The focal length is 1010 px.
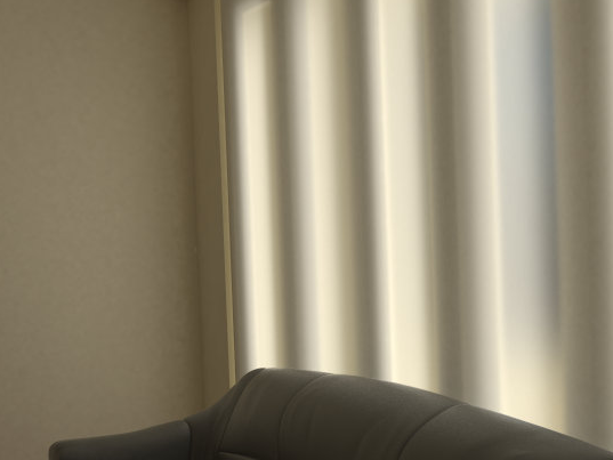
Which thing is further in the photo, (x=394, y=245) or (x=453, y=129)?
(x=394, y=245)

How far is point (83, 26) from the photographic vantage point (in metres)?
4.88

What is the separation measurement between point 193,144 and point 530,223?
2.55 meters

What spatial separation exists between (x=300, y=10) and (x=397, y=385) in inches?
64.7

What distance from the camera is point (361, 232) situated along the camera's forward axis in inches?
145

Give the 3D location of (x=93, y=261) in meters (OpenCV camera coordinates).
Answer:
(-1.04, 0.16, 4.88)

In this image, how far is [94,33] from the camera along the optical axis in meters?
4.90

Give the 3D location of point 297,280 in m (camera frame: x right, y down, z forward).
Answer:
(-0.04, 0.21, 4.14)

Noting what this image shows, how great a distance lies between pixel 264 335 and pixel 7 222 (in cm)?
135

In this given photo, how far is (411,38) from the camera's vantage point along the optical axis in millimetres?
3381

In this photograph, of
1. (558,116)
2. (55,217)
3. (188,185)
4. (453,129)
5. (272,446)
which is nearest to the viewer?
(558,116)

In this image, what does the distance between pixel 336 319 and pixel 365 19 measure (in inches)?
43.7

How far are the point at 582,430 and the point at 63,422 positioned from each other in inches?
111

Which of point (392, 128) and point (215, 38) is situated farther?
point (215, 38)

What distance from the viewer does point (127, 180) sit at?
16.3 ft

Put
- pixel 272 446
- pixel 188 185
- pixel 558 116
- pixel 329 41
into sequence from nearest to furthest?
1. pixel 558 116
2. pixel 272 446
3. pixel 329 41
4. pixel 188 185

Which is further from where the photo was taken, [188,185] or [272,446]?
[188,185]

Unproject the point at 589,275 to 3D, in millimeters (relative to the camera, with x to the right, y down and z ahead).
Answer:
(728, 120, 2716)

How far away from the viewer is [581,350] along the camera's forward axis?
275 cm

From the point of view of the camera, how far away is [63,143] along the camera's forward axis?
4818 millimetres

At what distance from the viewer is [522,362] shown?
2.96 meters

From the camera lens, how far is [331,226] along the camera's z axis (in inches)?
153

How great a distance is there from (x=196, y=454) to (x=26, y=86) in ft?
6.56
